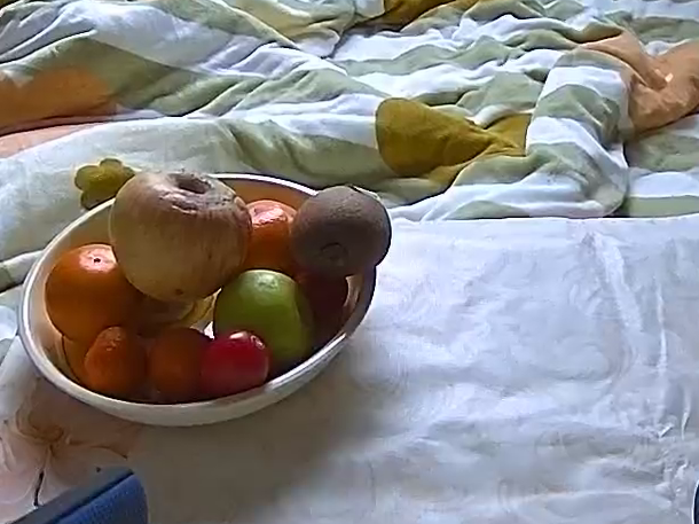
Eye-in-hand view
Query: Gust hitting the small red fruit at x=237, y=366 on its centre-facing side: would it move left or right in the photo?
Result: left
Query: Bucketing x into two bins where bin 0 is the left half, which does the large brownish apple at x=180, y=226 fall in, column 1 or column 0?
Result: column 0
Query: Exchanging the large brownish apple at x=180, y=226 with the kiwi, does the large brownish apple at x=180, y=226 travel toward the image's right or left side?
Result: right
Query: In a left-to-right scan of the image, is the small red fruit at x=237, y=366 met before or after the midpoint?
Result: before
